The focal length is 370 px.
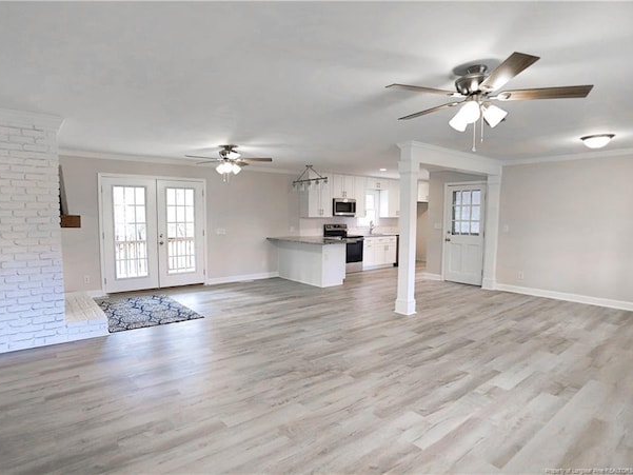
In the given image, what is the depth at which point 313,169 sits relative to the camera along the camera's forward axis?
8.17 meters

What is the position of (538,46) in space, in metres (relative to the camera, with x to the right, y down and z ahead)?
(1.32, -1.13, 2.18)

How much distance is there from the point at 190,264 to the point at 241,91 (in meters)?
4.99

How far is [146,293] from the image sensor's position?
21.9ft

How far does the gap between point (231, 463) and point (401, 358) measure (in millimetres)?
2029

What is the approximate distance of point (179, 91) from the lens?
9.97 feet

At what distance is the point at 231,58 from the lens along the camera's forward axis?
240 centimetres

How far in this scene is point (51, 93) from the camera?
3.13 m

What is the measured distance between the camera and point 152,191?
267 inches

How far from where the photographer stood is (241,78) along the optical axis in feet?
9.03

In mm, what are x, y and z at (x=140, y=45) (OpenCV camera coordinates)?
(-1046, -1141, 2221)

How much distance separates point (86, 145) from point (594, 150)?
7.67 metres

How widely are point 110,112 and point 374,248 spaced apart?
7.03 metres

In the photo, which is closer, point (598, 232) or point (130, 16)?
point (130, 16)

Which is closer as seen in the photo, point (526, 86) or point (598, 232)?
point (526, 86)

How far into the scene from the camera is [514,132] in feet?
14.4

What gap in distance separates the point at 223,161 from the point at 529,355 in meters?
4.66

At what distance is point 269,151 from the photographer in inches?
231

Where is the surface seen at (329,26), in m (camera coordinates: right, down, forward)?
(0.07, -1.12, 1.98)

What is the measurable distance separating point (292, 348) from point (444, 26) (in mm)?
3182

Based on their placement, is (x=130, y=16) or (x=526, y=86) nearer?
(x=130, y=16)

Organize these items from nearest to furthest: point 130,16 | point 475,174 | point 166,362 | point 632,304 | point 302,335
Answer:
point 130,16
point 166,362
point 302,335
point 632,304
point 475,174

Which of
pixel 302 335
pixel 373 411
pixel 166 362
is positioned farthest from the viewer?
pixel 302 335
